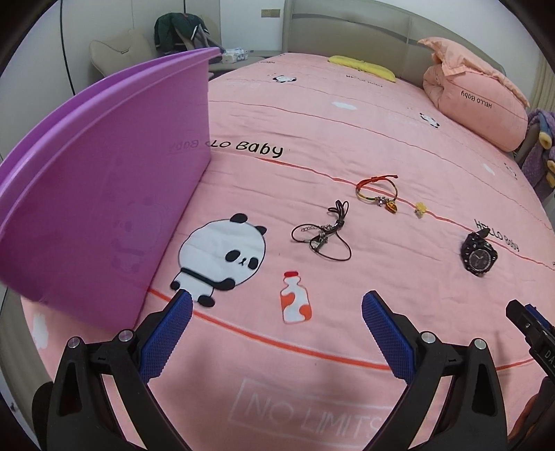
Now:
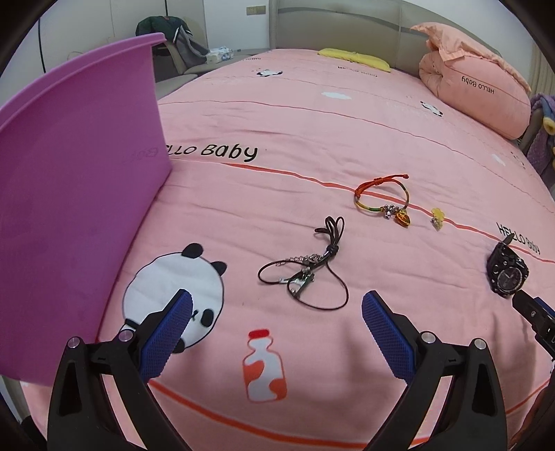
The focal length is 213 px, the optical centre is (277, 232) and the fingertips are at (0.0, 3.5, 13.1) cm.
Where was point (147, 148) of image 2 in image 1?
[190, 140]
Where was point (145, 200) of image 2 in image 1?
[192, 181]
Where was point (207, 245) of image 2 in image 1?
[250, 215]
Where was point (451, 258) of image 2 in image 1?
[429, 239]
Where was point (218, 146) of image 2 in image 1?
[249, 143]
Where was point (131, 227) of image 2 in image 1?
[182, 201]
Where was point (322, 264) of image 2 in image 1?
[333, 232]
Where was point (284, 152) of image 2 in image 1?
[303, 153]
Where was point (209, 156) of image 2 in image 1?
[243, 151]
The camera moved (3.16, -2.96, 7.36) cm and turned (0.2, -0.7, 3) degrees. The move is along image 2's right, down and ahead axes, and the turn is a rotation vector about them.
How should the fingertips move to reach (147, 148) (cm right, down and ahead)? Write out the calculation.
Match in image 1: (190, 140)
Lens distortion: too large to triangulate
Depth by eye: about 18.6 cm
Right of the camera: about -14.0 cm
Down from the camera: about -9.0 cm
Offset = (right, down, depth) - fingertips = (-14.0, -9.0, 18.6) - (0.0, 3.5, 13.1) = (-14.0, -12.5, 5.5) cm
Between the fingers? no
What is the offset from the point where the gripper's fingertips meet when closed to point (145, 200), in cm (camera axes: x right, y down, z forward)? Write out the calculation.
Match in image 1: (192, 181)
Lens distortion: too large to triangulate
Depth by eye: about 20.0 cm
Right of the camera: about -14.6 cm
Down from the camera: about -3.6 cm
Offset = (right, down, depth) - fingertips = (-14.6, -3.6, 20.0) - (0.0, 3.5, 13.1) = (-14.6, -7.1, 6.9) cm
Between the fingers? no
